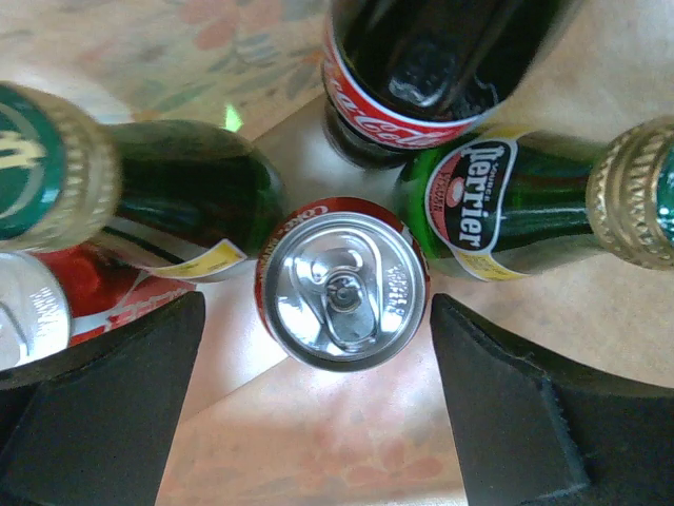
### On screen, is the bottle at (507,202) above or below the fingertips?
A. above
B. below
A. above

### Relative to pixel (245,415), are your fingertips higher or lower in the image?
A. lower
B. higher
B. higher

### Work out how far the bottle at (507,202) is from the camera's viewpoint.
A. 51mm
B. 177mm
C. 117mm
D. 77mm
C. 117mm

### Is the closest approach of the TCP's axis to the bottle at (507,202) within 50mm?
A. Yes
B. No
B. No

